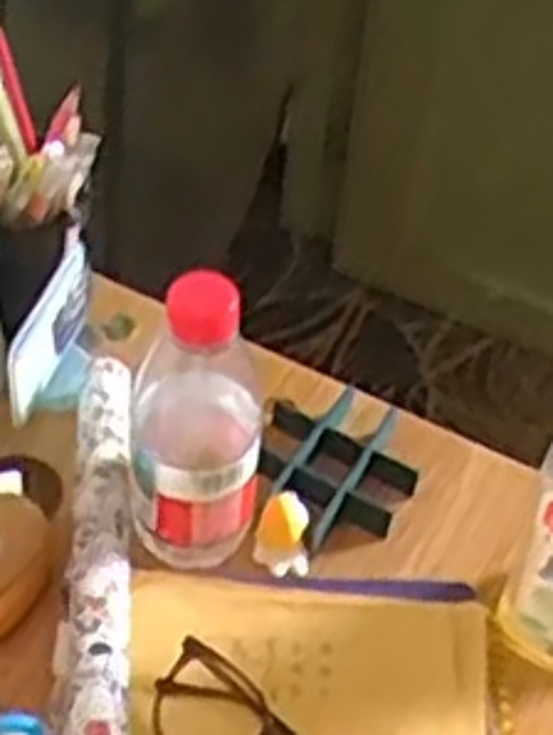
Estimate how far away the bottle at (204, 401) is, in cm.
73.9
